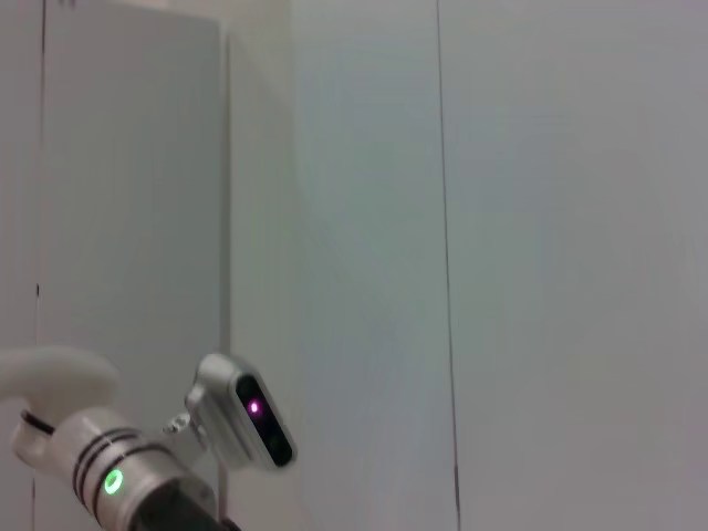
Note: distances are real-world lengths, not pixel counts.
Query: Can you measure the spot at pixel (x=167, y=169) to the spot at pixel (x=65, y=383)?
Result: 104.0 centimeters
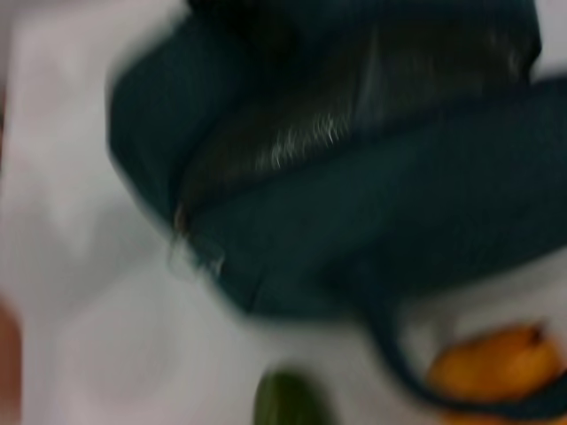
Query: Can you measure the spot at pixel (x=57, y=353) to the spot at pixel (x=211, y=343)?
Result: 13.3 centimeters
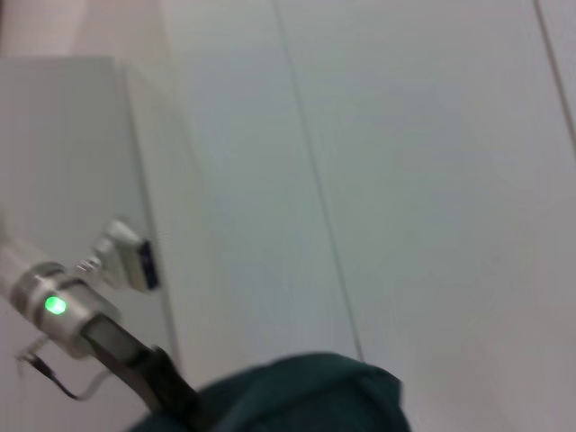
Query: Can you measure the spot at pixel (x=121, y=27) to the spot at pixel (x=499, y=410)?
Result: 137.4 centimeters
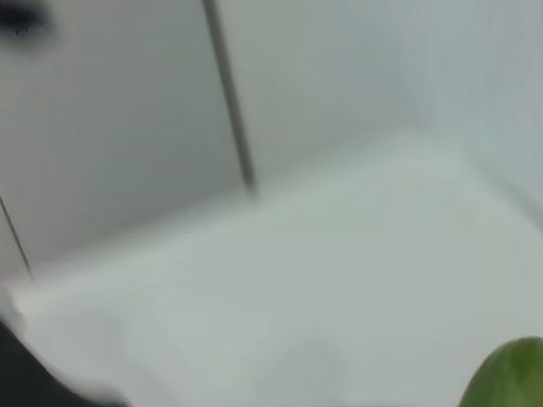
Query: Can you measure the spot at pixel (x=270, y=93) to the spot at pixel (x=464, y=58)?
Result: 57.7 centimeters
